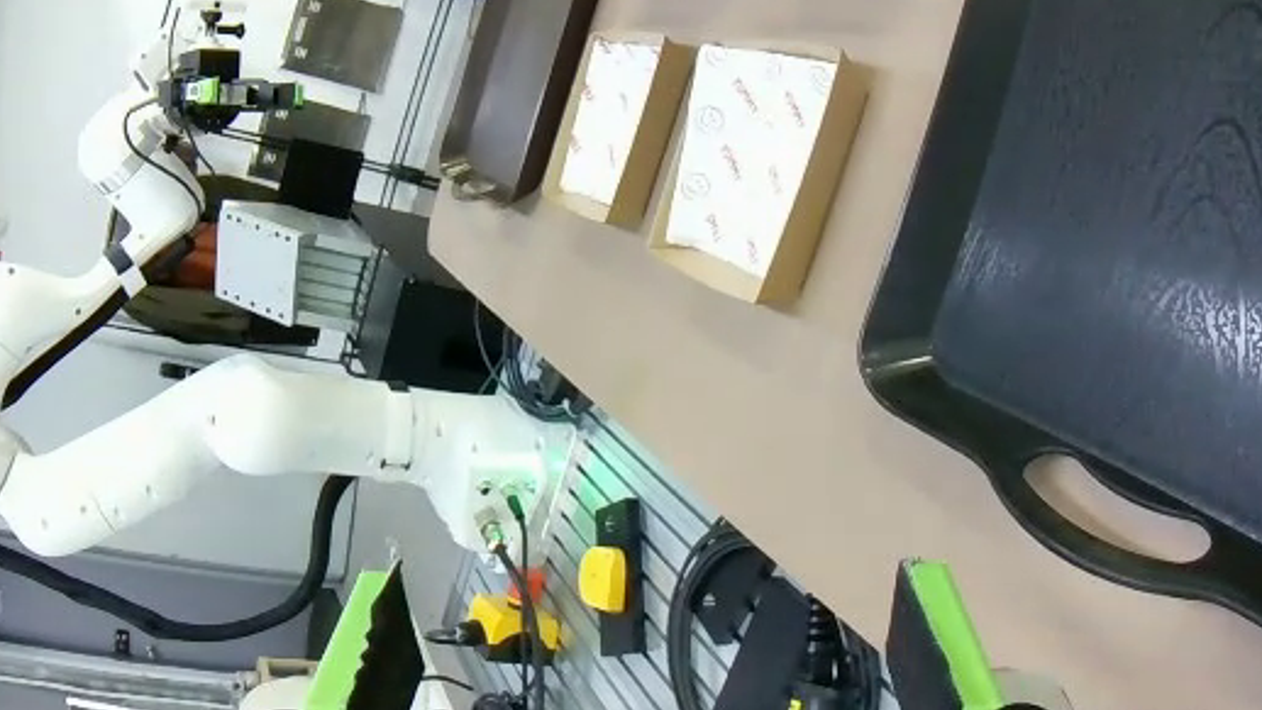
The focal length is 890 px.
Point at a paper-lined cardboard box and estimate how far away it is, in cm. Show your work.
Pixel: (633, 76)
Edges: (588, 218), (646, 35)
Span in pixels = √((646 - 588)² + (218 - 35)²) = 192 px
True span ≈ 14.9 cm
Distance = focal length × true span / span in pixels = 890 × 14.9 / 192 = 69.1 cm
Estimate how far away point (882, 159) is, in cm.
44.3
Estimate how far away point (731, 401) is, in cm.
52.1
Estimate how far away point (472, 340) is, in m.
1.801
